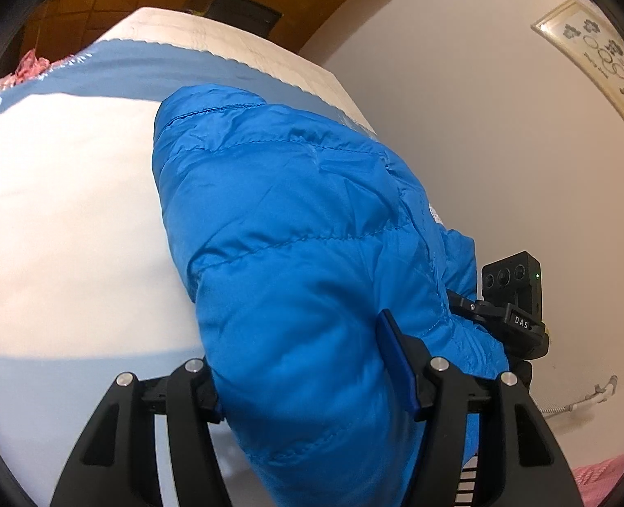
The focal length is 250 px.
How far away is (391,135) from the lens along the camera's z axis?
114.0 centimetres

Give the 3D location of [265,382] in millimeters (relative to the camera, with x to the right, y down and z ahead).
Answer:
(-15, 42, 73)

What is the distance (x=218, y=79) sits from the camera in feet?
1.25

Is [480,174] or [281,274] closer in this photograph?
[281,274]

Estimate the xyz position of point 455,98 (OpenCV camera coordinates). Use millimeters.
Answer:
(654, -716, 849)

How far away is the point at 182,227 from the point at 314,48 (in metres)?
2.60

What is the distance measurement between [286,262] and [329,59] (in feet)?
7.39

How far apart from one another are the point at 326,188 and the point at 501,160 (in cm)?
97.9

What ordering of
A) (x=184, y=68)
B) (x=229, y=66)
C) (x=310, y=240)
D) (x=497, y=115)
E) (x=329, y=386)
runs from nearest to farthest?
(x=329, y=386), (x=310, y=240), (x=184, y=68), (x=229, y=66), (x=497, y=115)

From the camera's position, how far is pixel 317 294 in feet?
0.29

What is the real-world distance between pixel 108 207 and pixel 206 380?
0.653 feet

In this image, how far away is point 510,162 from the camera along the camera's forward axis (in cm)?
67.1

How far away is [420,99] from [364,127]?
558 millimetres

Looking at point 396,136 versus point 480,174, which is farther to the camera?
point 396,136

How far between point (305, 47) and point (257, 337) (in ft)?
9.26

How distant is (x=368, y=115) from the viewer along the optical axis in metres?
1.28

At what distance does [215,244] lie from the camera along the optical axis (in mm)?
87

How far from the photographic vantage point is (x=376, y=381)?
9.0 cm

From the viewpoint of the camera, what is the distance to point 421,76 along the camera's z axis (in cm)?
98.7

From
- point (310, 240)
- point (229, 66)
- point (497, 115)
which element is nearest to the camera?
point (310, 240)

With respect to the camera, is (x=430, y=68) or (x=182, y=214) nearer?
(x=182, y=214)

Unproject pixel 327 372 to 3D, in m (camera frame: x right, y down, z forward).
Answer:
(0.005, 0.041, 0.080)

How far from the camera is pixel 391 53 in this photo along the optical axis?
1151 mm
